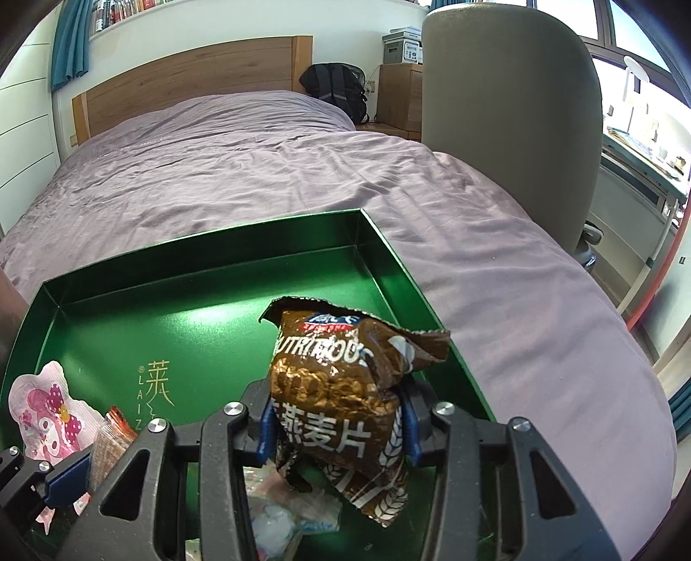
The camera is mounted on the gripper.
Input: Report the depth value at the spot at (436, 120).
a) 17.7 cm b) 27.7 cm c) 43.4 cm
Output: c
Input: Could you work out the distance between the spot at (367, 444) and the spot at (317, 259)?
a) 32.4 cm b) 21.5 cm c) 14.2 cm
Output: c
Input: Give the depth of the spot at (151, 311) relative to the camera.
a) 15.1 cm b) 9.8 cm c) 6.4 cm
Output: a
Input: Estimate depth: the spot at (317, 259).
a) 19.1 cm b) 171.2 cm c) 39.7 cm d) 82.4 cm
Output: a
